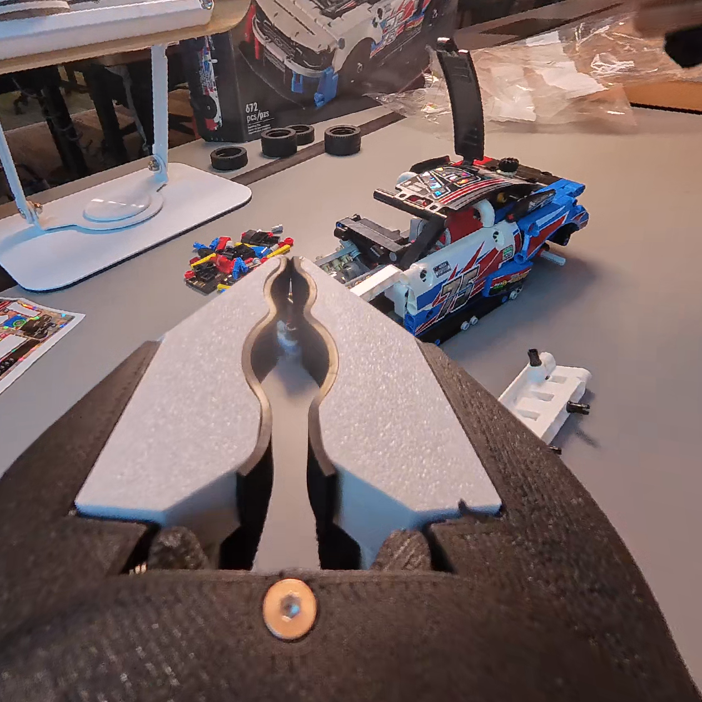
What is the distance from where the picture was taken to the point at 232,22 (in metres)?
0.355

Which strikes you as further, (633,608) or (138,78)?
(138,78)

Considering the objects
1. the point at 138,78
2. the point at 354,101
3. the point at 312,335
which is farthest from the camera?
the point at 138,78

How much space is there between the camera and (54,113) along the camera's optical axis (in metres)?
1.525

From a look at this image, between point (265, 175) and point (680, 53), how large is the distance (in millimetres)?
344

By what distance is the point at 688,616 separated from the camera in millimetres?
181

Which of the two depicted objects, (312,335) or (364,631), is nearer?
(364,631)

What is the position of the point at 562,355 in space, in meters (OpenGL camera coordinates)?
(0.117, 0.000, -0.272)

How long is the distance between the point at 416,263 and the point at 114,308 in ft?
0.685

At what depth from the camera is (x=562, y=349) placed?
0.904ft

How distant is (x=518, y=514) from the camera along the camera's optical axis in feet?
0.232

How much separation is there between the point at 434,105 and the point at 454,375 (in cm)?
59.2

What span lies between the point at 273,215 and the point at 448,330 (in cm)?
20.9

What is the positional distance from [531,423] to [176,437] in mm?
192

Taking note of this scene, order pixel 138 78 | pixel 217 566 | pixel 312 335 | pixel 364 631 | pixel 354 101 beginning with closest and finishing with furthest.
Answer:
pixel 364 631, pixel 312 335, pixel 217 566, pixel 354 101, pixel 138 78

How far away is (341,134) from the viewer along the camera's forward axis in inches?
20.10

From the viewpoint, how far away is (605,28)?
0.600 metres

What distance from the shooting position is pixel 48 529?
60mm

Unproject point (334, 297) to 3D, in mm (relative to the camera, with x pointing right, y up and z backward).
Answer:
(-5, 14, -111)

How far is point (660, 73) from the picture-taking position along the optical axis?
1.718 ft

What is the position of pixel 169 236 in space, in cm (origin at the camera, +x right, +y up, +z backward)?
(-15.8, 10.0, -36.2)

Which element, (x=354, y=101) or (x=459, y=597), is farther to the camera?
(x=354, y=101)

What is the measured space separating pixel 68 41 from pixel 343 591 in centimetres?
36.2
